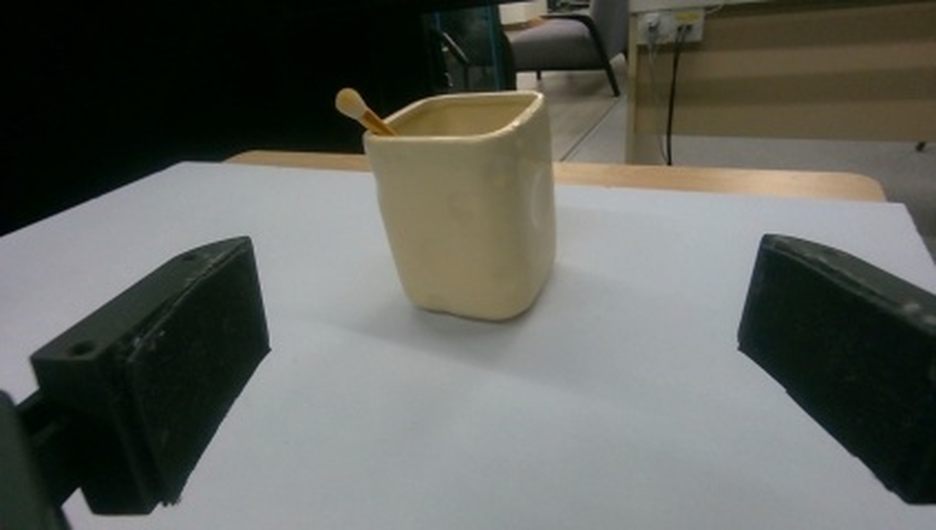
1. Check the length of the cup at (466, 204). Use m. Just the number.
0.136
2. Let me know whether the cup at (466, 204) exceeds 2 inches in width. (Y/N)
Y
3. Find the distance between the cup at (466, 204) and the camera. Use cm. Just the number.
23.4
